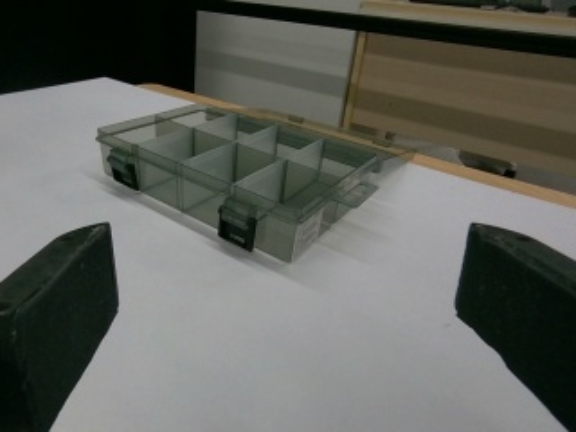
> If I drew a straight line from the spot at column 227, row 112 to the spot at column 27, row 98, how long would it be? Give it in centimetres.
It comes to 30.5 centimetres.
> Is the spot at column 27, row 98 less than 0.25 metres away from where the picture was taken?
no
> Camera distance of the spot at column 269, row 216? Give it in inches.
Estimated at 9.2 inches.
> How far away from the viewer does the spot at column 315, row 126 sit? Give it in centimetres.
About 49.9 centimetres from the camera.
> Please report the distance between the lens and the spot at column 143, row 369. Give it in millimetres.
The spot at column 143, row 369 sits about 172 millimetres away.
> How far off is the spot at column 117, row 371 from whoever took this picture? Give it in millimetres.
The spot at column 117, row 371 sits about 169 millimetres away.
